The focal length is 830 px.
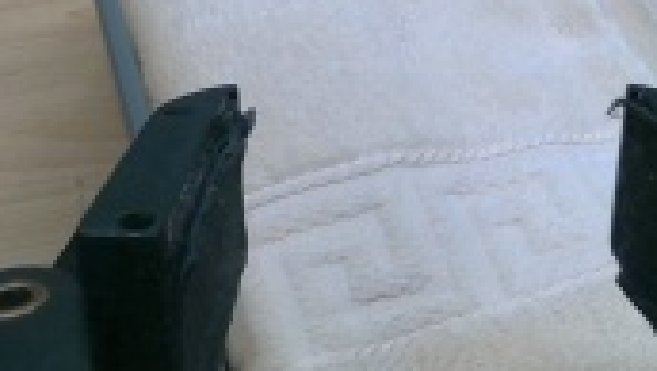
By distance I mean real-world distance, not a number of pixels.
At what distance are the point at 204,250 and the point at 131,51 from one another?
0.108m

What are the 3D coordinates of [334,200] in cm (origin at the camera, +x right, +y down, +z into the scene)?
(0.1, 0.3, 19.7)

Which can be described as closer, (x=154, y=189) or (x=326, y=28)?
(x=154, y=189)

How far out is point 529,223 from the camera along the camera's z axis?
0.200 meters

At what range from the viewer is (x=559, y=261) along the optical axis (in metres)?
0.193

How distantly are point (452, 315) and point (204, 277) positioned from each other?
0.359 ft

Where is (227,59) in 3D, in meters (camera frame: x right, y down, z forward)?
(-0.027, -0.033, 0.217)

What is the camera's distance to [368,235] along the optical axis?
0.633 feet

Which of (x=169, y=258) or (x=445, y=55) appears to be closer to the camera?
(x=169, y=258)

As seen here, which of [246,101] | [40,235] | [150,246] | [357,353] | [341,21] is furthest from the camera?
[40,235]

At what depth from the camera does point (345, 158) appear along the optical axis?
0.671 feet

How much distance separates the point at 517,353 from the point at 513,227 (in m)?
0.032

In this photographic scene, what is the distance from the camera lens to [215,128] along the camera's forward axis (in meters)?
0.093

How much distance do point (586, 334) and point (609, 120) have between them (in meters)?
0.068

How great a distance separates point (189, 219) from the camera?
80mm

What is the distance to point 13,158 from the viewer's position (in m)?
0.272

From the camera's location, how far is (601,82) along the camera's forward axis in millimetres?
232

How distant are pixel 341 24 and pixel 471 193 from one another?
0.062 m

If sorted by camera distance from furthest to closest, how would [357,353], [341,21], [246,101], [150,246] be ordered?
[341,21]
[246,101]
[357,353]
[150,246]

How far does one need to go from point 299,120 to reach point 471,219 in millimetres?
49

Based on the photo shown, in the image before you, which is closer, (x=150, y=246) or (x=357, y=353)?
(x=150, y=246)

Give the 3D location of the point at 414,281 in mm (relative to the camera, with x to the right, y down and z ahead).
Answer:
(19, 21, 188)

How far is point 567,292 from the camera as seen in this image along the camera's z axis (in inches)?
7.42
